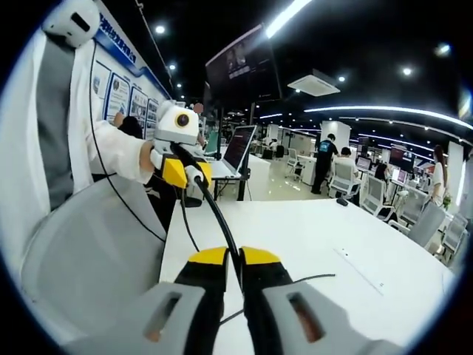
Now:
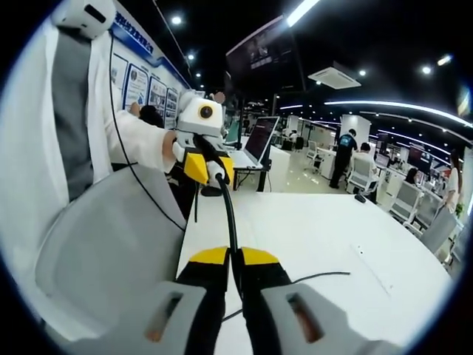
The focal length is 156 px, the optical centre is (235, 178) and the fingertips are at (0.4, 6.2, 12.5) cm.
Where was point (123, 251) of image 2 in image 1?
[104, 261]
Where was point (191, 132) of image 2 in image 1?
[168, 140]
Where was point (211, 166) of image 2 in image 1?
[189, 169]
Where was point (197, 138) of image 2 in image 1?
[174, 146]
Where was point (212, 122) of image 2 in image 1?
[189, 130]
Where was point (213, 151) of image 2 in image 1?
[190, 158]
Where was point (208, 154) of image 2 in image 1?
[185, 160]
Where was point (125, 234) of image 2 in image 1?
[105, 245]
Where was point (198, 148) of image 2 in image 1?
[176, 154]
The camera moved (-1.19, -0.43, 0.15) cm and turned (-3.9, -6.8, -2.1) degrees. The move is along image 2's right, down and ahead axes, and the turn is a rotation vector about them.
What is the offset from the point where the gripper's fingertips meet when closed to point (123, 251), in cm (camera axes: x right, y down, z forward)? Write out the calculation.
In image 1: (104, 261)
Lens distortion: too large to triangulate
Depth by eye ≈ 22.3 cm
Right of the camera ≈ -22.1 cm
Down from the camera ≈ 14.3 cm
From the fingertips = (right, down, depth) - fingertips = (-22.1, 14.3, 22.3) - (0.4, 6.2, 12.5) = (-22.5, 8.1, 9.8) cm
Between the fingers? no
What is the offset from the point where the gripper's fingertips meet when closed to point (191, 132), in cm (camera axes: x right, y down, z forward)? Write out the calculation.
In image 1: (168, 140)
Lens distortion: small
Without the rotation = (168, 140) rotated by (3.9, 6.8, 2.1) degrees = (189, 128)
Disparity in y = 128 - 132 = -4 px, too small to triangulate
Depth by eye ≈ 24.8 cm
Right of the camera ≈ -7.4 cm
Down from the camera ≈ -7.9 cm
From the fingertips = (right, down, depth) - fingertips = (-7.4, -7.9, 24.8) - (0.4, 6.2, 12.5) = (-7.8, -14.1, 12.3) cm
Between the fingers? no
